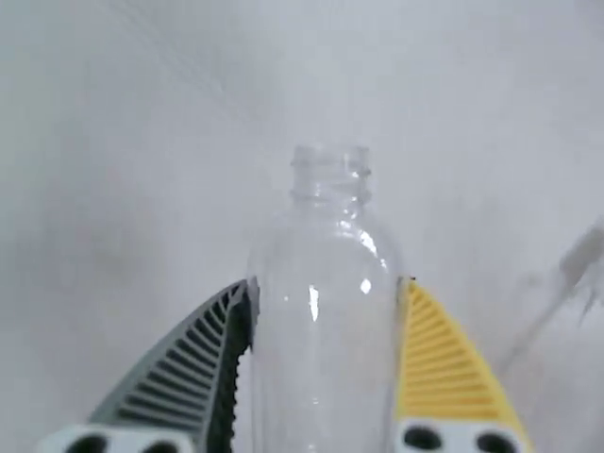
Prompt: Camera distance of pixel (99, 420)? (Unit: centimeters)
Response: 8.3 centimeters

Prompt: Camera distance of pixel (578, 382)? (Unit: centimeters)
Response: 24.0 centimeters

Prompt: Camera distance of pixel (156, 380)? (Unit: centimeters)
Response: 9.5 centimeters

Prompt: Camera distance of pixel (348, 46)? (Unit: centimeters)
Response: 25.1 centimeters

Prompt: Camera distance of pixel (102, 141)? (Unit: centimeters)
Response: 24.5 centimeters

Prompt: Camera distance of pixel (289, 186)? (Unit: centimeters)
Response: 24.5 centimeters

